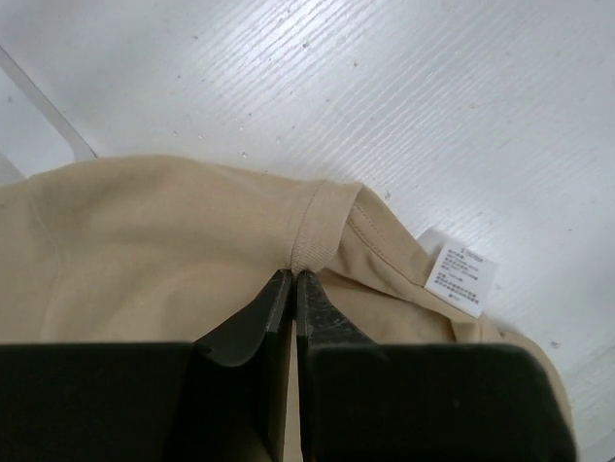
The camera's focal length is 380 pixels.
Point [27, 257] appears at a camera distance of one hundred ninety-nine millimetres.
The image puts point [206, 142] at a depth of two hundred seven millimetres.
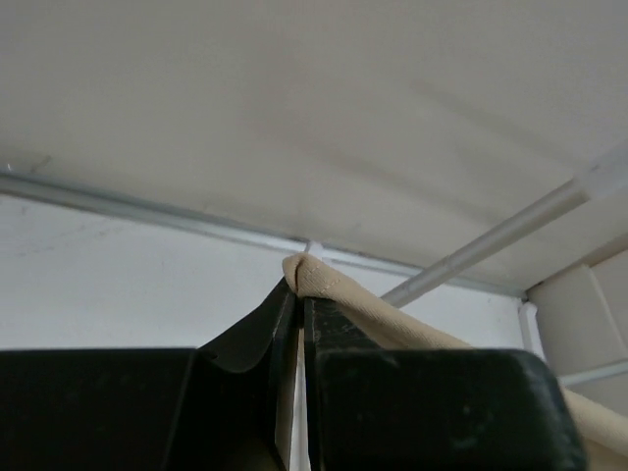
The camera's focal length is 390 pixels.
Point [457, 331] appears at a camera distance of seven hundred seventy-four millimetres.
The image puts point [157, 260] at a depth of five hundred seventy-seven millimetres.
